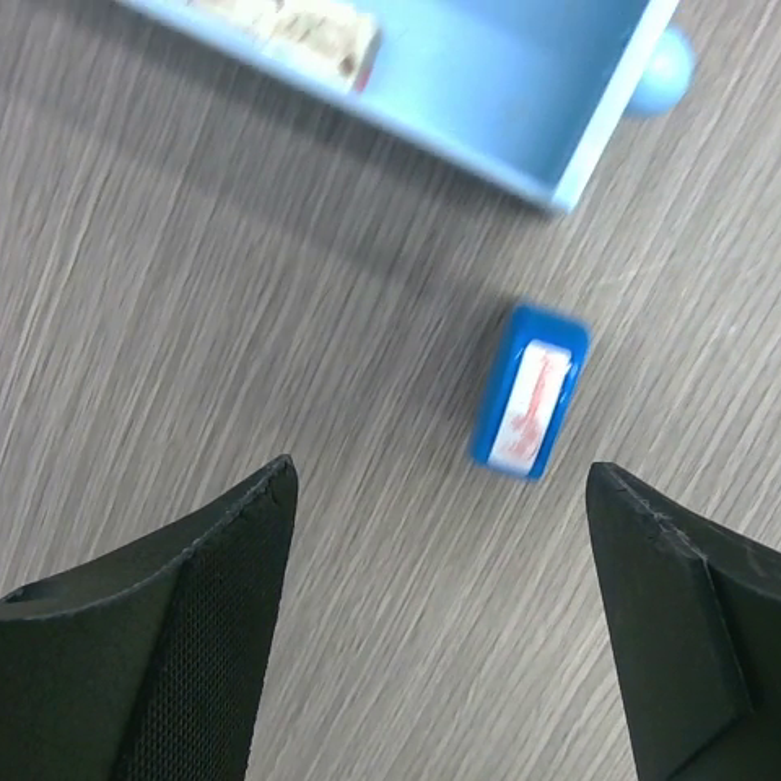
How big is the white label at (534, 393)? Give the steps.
True size ≈ 3.0 cm
Opposite edges: (509, 470), (550, 347)
Size in the image = √((550 - 509)² + (470 - 347)²) = 130 px
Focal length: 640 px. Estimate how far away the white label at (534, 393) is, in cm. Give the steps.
Distance = focal length · true size / size in the image = 640 · 3.0 / 130 = 14.8 cm
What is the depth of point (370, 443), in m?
0.203
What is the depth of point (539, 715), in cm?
21.6
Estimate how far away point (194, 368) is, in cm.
20.3
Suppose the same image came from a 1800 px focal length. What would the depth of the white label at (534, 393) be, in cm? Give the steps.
Distance = focal length · true size / size in the image = 1800 · 3.0 / 130 = 41.5 cm
